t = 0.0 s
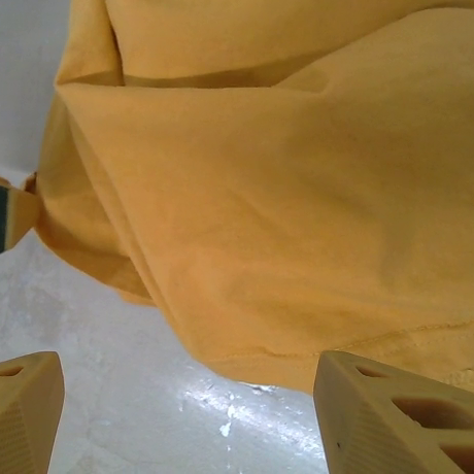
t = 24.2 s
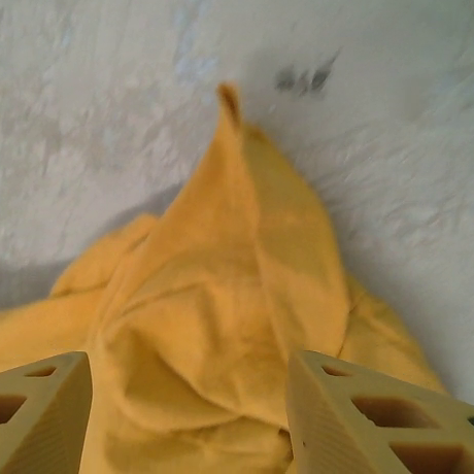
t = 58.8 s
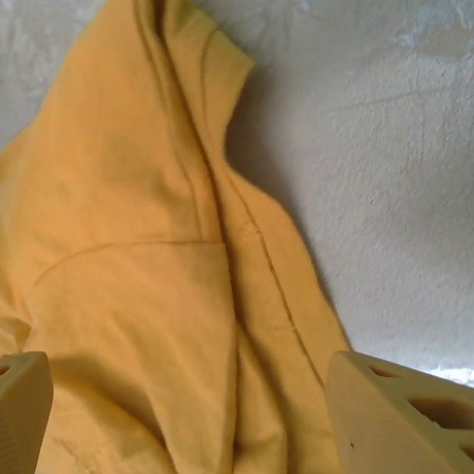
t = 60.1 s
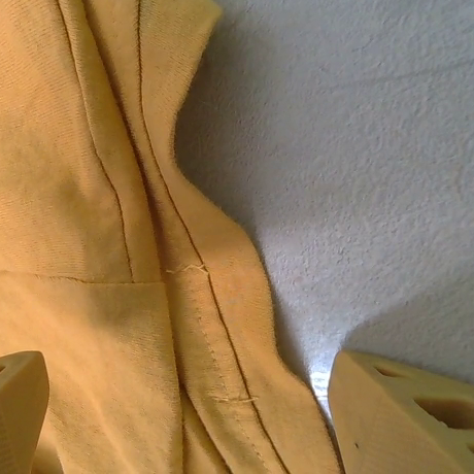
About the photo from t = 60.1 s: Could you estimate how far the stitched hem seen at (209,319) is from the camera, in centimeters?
Relative to the camera, the stitched hem seen at (209,319) sits at a depth of 10.4 cm.
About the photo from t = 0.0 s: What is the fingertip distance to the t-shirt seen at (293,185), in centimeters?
The distance separating the t-shirt seen at (293,185) from the fingertips is 8.9 cm.
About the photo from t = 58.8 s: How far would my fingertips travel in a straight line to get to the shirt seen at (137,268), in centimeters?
Distance from the claw tips to the shirt seen at (137,268) is estimated at 8.2 cm.
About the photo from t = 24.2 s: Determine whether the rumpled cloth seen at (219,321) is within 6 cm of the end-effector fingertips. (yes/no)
No
